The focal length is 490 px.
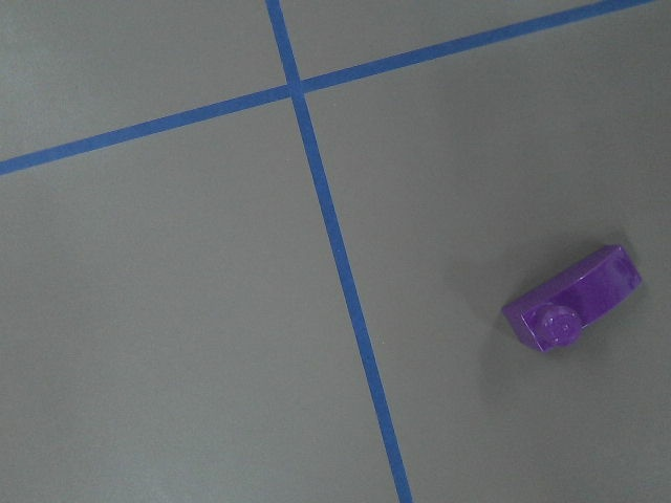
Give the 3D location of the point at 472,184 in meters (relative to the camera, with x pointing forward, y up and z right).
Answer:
(0.369, 0.053, 0.103)

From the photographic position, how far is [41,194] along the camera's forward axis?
0.369 m

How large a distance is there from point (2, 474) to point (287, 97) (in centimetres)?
36.1

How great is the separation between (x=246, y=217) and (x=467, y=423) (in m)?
0.229

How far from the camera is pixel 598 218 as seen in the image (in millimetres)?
369

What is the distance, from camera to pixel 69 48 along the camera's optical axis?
1.207ft

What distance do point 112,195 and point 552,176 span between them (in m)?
0.333

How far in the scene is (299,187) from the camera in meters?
0.369

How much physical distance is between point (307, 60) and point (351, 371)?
0.238 m

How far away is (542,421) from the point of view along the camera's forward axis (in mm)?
371

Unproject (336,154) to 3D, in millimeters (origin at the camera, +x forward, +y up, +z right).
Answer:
(369, 76, 0)

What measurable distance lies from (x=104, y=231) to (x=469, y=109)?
0.291 m

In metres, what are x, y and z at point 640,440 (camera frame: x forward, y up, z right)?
(0.371, -0.143, 0.233)

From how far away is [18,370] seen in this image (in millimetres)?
370

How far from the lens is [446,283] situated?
1.214 feet

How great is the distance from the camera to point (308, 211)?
0.369 m

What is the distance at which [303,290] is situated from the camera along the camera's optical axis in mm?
370

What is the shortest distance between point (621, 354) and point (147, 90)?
0.412 metres
